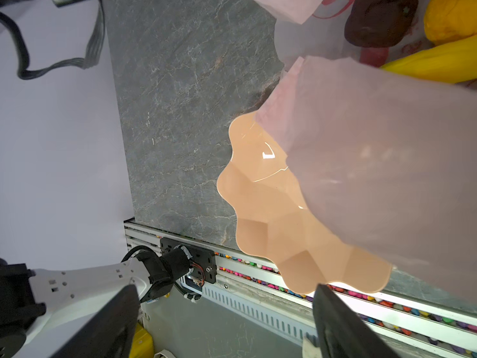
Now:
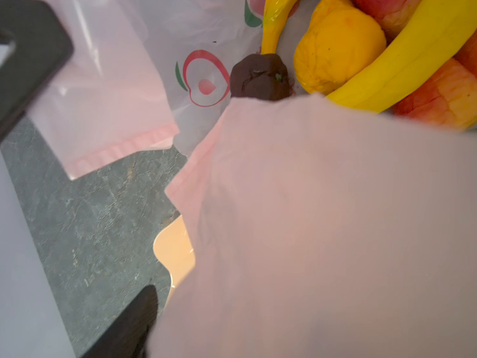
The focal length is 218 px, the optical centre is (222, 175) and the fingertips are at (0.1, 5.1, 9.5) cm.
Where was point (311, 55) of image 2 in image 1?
out of view
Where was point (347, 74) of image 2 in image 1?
[476, 29]
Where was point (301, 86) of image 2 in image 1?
[423, 28]
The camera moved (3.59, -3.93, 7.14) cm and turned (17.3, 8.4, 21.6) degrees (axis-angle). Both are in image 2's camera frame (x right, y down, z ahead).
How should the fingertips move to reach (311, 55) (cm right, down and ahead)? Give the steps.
Same point in image 1: out of view, so can't triangulate
Depth by eye: about 16.9 cm
Right of the camera: about 6.9 cm
Down from the camera: about -8.7 cm
From the fingertips = (right, down, depth) - fingertips = (6.9, -8.7, 16.9) - (0.1, 5.1, 9.5) = (6.8, -13.8, 7.4) cm
Between the fingers? no
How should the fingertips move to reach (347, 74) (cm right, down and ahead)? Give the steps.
Same point in image 1: (476, 29)
Lens distortion: small
Corrected for the turn = (476, 29) rotated by (-17.3, -8.4, -21.6) degrees = (340, 66)
Parallax in y = 66 - 74 = -8 px, too small to triangulate
Depth by eye: about 16.0 cm
Right of the camera: about 9.2 cm
Down from the camera: about -6.9 cm
From the fingertips = (right, down, depth) - fingertips = (9.2, -6.9, 16.0) - (0.1, 5.1, 9.5) = (9.1, -12.0, 6.5) cm
Between the fingers? no
